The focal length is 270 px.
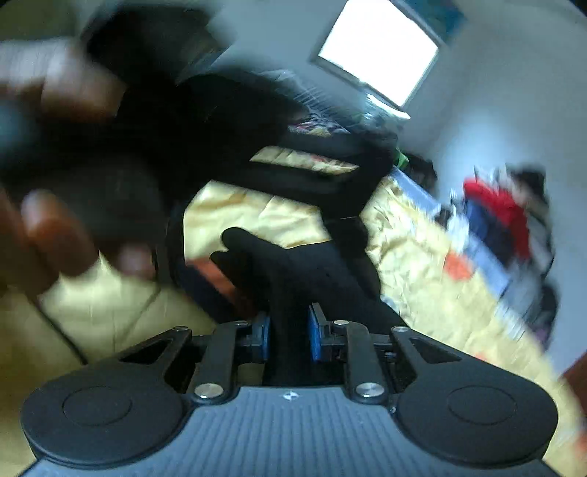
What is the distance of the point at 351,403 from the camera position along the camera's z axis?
0.05 m

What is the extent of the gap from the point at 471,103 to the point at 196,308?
10.416 ft

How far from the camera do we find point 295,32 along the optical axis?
1556mm

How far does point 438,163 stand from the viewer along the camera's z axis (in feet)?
8.24

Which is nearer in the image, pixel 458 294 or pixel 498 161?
pixel 458 294

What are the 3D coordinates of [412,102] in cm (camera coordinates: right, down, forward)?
(119.8, -141.4, 226.3)

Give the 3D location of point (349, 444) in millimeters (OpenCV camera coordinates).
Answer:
(10, 36, 39)

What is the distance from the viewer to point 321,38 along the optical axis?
163.2 cm

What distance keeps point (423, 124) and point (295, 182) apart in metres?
2.99

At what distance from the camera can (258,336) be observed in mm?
92

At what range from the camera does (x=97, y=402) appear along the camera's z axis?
4.2 centimetres

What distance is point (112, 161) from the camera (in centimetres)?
6.9

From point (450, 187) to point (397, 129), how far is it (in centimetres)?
84.7

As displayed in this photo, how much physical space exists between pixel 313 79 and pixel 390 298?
2.08 metres

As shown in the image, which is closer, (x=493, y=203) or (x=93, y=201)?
(x=93, y=201)

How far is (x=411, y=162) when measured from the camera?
246.5 cm

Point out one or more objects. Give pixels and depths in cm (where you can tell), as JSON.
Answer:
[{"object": "pants", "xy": [293, 264]}, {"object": "sheet", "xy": [256, 213], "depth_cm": 29.9}, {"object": "bright window", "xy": [378, 48]}]

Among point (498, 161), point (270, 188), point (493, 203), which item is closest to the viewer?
point (270, 188)
